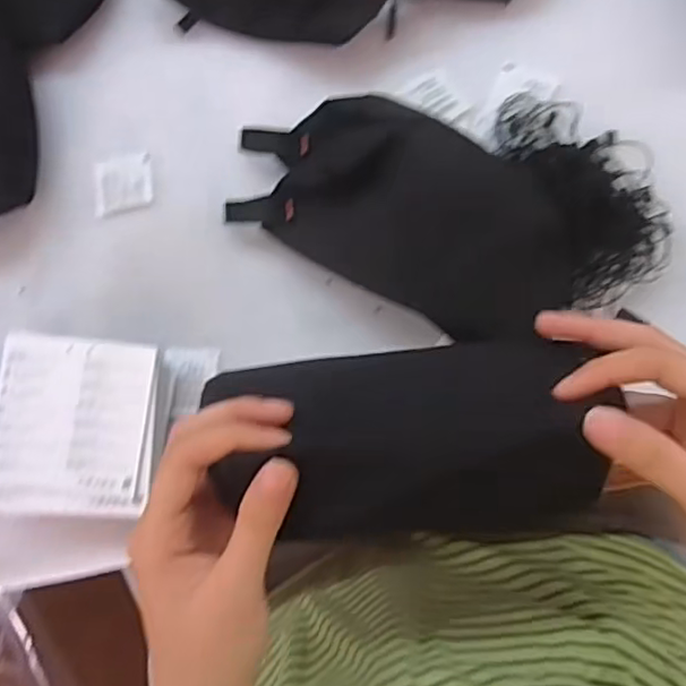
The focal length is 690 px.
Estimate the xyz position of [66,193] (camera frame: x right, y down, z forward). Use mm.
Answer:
(-196, -109, 479)

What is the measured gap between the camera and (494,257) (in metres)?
0.41

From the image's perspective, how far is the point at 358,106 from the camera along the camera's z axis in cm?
41.7

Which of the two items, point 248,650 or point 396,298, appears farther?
point 396,298

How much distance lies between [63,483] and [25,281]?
0.15 meters

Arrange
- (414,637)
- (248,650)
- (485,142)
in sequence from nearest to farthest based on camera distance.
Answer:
(248,650) → (414,637) → (485,142)

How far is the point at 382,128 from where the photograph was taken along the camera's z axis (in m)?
0.41

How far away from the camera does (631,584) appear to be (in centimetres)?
45.5

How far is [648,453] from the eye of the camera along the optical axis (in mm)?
275

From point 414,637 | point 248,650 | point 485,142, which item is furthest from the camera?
point 485,142

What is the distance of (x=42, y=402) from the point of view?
44.2 centimetres

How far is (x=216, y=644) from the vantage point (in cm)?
30.1

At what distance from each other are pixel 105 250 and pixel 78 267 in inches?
0.93

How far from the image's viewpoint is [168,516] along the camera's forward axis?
298 millimetres

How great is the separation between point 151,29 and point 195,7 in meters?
0.04

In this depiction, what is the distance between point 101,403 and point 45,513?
7.2cm

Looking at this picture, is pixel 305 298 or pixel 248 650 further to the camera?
pixel 305 298

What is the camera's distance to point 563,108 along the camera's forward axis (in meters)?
0.43

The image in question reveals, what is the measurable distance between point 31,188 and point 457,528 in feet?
1.25

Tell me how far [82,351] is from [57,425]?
46 millimetres

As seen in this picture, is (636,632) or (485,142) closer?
(636,632)

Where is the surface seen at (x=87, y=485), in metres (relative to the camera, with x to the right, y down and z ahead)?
(-0.153, 0.081, 0.431)

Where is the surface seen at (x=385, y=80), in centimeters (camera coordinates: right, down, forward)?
(2.9, -18.2, 45.1)
